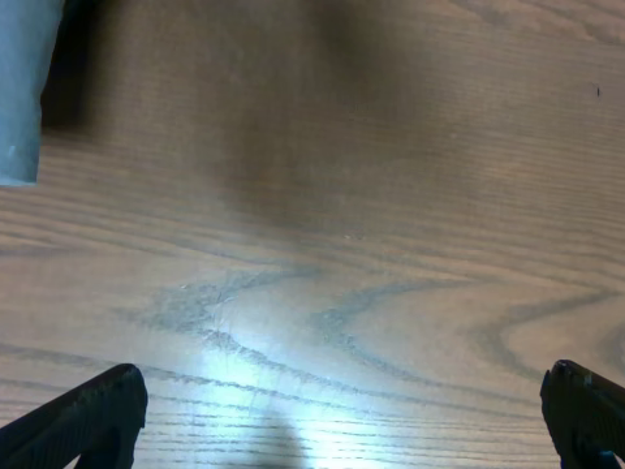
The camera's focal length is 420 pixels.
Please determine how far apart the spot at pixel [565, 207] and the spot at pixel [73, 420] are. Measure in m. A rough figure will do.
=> Approx. 0.31 m.
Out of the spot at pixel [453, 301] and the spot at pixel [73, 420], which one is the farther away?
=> The spot at pixel [453, 301].
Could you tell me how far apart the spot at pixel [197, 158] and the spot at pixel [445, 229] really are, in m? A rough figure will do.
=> Approx. 0.17 m.
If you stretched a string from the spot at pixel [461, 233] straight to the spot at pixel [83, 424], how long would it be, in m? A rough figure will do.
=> Approx. 0.25 m.
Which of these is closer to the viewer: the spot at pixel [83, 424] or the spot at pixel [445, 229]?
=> The spot at pixel [83, 424].
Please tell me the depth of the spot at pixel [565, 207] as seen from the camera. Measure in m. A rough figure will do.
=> Approx. 0.29 m.
